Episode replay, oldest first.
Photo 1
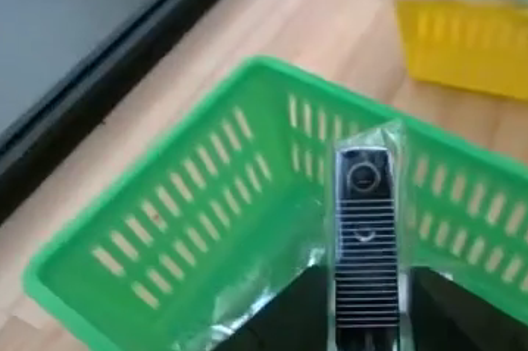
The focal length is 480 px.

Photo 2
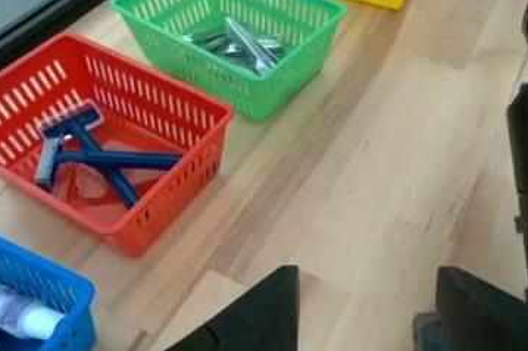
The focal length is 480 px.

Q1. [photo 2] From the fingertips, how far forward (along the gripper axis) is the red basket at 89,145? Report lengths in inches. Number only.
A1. 8.9

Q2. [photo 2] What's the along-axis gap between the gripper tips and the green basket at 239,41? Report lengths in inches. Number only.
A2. 13.0

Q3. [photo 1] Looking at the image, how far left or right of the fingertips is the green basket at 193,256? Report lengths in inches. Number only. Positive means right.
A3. -2.5

